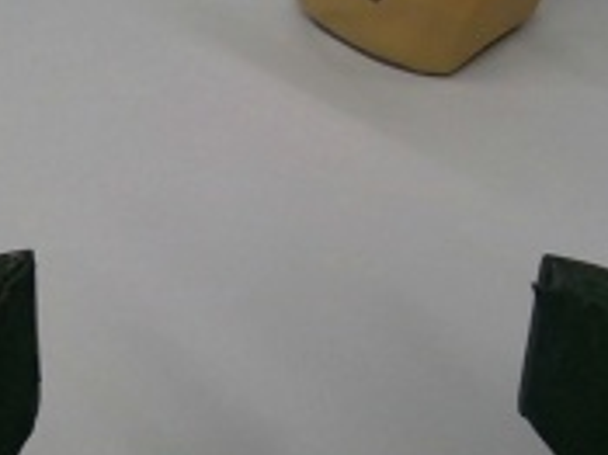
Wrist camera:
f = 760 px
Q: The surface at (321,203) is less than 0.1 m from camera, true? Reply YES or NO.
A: NO
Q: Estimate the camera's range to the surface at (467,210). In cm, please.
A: 21.1 cm
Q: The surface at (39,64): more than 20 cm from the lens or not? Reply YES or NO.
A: YES
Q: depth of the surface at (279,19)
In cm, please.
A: 27.8 cm
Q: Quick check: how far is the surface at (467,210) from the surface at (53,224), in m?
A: 0.116 m
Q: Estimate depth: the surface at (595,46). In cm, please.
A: 26.0 cm
